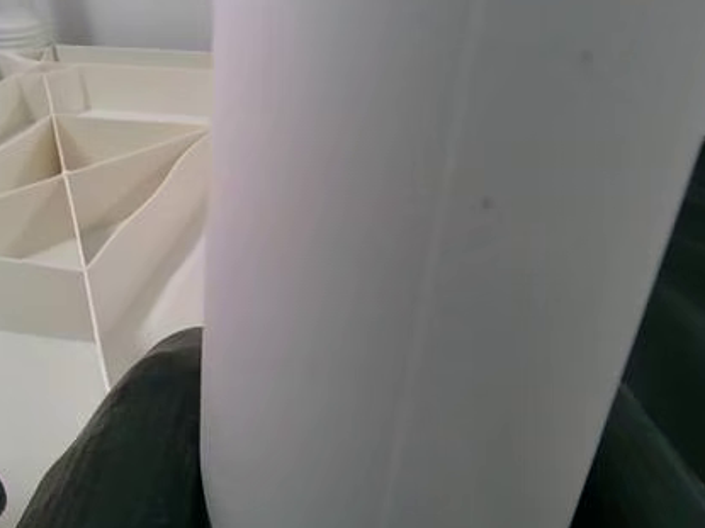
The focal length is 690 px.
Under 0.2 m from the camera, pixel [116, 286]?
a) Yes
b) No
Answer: b
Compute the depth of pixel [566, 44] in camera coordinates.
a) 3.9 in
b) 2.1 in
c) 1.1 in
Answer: b
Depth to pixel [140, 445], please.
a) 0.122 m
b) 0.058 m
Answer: b
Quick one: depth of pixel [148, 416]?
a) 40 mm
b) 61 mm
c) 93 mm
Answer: b
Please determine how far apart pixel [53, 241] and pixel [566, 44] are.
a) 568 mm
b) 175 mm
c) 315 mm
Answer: c
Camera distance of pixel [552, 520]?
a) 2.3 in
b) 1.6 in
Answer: a
